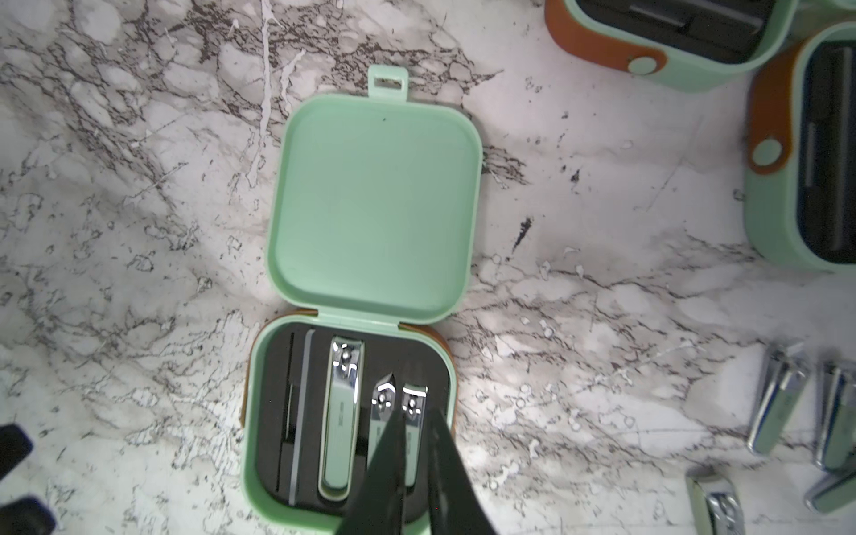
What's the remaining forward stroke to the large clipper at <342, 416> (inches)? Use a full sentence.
The forward offset of the large clipper at <342, 416> from the gripper's fingertips along the gripper's axis is 1.8 in.

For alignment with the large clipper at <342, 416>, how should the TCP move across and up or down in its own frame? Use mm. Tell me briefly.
It's 42 mm left and 54 mm down.

